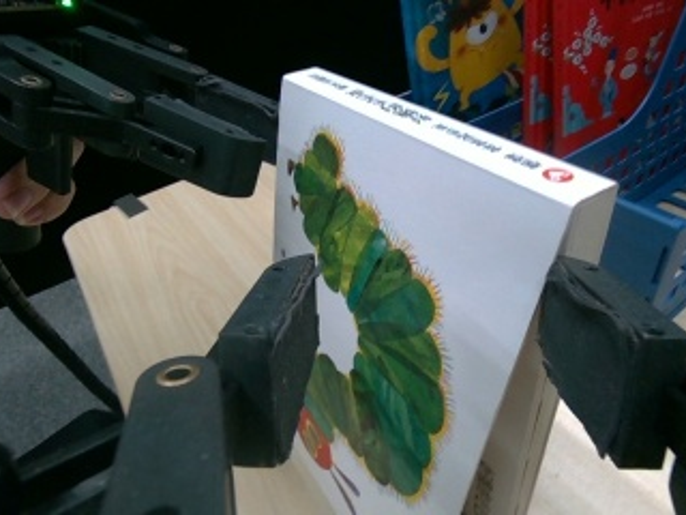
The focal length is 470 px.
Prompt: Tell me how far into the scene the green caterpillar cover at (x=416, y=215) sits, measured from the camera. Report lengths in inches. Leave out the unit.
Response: 4.8

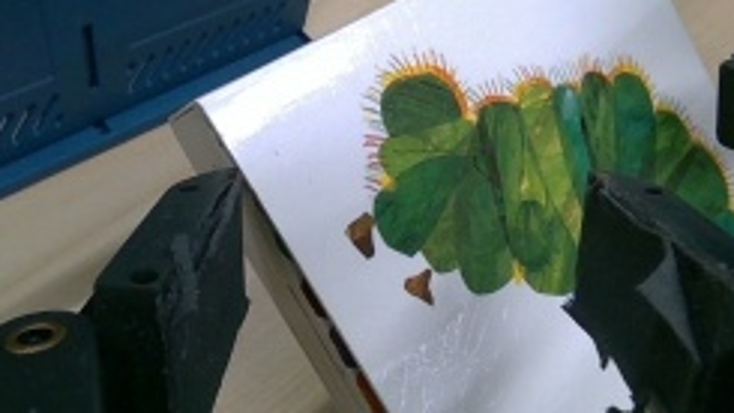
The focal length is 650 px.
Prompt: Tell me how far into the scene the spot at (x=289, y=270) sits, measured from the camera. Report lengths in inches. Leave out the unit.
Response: 4.2

